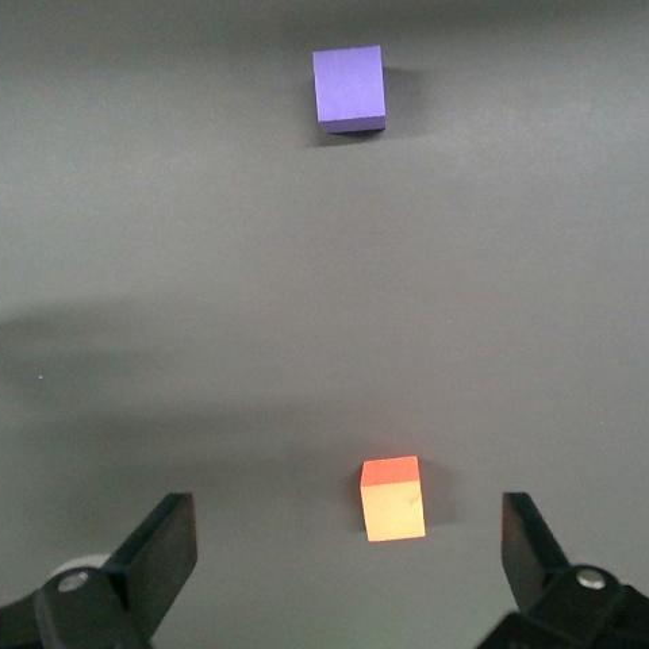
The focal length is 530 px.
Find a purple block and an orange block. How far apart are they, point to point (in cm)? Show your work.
Purple block: pixel (349, 87), depth ≈ 47.1 cm
Orange block: pixel (391, 498), depth ≈ 54.0 cm
Gap in the image plane ≈ 39.6 cm
Depth gap = 54.0 - 47.1 = 6.9 cm
Total distance = √(gap in the image plane² + depth gap²) = √(39.6² + 6.9²) = 40.2 cm
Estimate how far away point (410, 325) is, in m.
0.564
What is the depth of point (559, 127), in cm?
52.3
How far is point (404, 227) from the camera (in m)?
0.546
